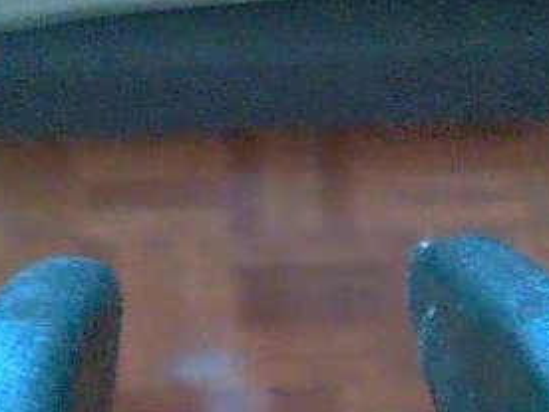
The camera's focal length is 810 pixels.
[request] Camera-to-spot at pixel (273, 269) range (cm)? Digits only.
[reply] 70.1
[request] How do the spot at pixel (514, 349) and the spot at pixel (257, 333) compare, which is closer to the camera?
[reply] spot at pixel (514, 349)
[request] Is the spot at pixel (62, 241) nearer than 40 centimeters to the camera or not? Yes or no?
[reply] no
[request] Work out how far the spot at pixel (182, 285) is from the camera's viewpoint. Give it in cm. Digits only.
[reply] 69.6
